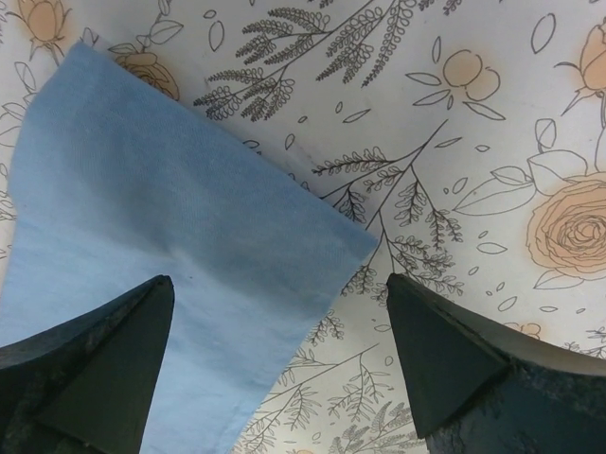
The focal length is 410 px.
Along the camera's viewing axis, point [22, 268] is 18.9 cm out.
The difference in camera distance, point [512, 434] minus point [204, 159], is -7.4 cm.
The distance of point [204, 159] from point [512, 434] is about 11.8 cm.
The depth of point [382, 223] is 15.2 cm.
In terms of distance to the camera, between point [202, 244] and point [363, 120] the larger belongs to point [202, 244].
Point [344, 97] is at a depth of 13.1 cm.
